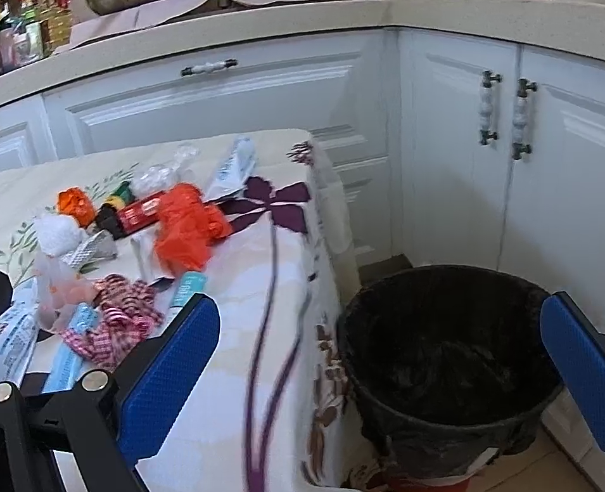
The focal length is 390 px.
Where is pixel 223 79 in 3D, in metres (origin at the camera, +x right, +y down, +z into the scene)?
(-0.173, -0.329, 0.738)

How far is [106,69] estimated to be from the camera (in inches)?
26.03

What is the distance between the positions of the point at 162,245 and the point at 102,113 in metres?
0.630

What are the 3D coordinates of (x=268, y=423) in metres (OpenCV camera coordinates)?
(-0.019, 0.084, 0.173)

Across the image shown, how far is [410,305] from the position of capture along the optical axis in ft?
1.725

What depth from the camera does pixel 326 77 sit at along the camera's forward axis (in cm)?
78.0

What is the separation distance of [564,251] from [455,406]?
26.1 cm

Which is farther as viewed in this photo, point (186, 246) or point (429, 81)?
point (429, 81)

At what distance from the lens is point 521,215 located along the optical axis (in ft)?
1.734

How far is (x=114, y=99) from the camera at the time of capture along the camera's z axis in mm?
710

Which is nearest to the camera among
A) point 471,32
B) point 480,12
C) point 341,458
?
point 341,458

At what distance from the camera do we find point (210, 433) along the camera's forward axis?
17.0cm

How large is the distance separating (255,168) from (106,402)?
0.374 m

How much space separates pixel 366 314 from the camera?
49.2 cm

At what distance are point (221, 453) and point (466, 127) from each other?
24.71 inches

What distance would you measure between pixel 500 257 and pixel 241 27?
2.141 feet

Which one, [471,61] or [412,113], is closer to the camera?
[471,61]

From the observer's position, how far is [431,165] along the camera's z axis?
776 mm

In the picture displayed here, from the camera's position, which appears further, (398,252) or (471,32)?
(398,252)

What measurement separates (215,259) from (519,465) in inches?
28.24

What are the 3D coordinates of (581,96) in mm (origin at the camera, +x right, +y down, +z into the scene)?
(322, -169, 345)

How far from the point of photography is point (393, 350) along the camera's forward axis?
1.764 feet

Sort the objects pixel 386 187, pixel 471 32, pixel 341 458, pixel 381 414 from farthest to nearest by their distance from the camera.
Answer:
1. pixel 386 187
2. pixel 471 32
3. pixel 341 458
4. pixel 381 414
